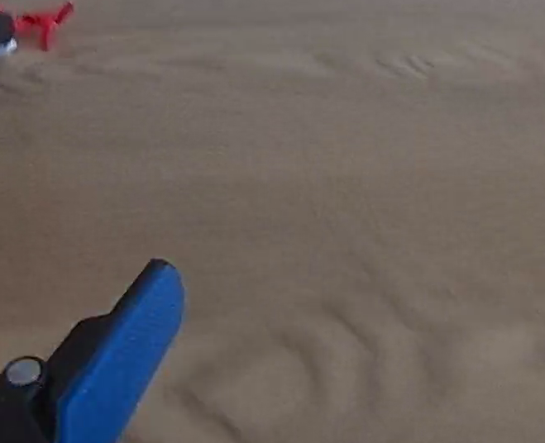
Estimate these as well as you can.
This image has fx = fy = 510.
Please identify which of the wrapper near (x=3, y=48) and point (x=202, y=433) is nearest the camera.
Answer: Point (x=202, y=433)
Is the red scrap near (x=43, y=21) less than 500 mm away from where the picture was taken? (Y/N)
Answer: Y
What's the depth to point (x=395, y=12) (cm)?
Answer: Approx. 29.2 cm
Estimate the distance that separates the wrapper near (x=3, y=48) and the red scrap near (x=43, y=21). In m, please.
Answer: Approx. 0.032 m
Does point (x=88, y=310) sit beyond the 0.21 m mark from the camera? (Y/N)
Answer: N
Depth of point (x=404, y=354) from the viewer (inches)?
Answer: Approx. 6.1 in
